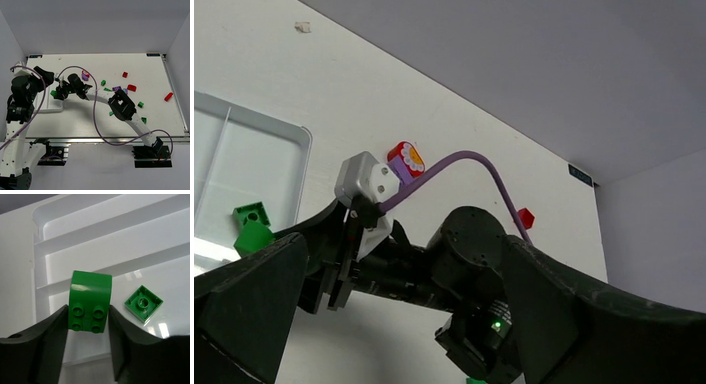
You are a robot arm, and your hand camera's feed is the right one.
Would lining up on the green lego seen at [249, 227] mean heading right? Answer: no
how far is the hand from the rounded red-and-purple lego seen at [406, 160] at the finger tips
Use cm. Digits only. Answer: 42.2
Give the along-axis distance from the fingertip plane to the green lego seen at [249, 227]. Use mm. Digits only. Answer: 109
